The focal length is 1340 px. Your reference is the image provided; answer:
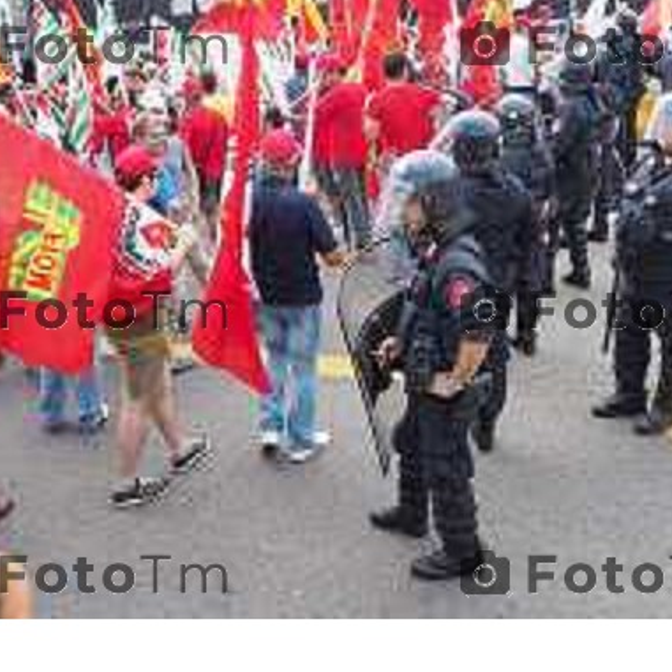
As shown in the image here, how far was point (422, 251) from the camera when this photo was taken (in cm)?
528

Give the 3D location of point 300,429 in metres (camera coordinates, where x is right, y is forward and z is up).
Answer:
(-0.17, 6.68, -0.46)

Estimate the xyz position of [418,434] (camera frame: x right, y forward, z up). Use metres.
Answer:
(0.35, 5.58, -0.41)

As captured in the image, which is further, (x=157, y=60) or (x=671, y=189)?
(x=157, y=60)

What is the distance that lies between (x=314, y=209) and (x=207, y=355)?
0.86 m

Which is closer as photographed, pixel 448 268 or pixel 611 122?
pixel 448 268

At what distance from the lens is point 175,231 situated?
6.22m

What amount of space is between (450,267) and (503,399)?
1913mm

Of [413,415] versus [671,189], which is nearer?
[413,415]

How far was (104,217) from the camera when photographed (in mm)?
5750

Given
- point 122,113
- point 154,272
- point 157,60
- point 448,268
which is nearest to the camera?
point 448,268

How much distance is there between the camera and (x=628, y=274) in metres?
6.85

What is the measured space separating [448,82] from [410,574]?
7.04 metres

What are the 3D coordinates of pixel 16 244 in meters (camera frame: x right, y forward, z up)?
(-1.29, 5.43, 0.37)

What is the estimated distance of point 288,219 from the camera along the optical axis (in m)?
6.28

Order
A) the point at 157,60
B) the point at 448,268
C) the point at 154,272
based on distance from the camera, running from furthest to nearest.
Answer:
the point at 157,60 > the point at 154,272 > the point at 448,268

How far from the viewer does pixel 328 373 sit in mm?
8139

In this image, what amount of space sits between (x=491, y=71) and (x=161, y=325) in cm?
632

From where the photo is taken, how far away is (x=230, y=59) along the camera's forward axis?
1176cm

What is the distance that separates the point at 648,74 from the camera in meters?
14.9

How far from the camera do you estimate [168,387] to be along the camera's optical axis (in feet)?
21.1

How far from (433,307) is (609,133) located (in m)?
6.24

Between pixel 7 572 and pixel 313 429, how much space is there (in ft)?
11.6
